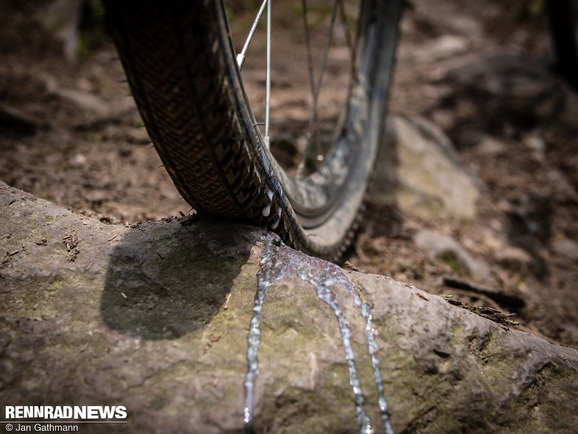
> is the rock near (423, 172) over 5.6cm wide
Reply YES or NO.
YES
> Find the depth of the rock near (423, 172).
approximately 0.702m
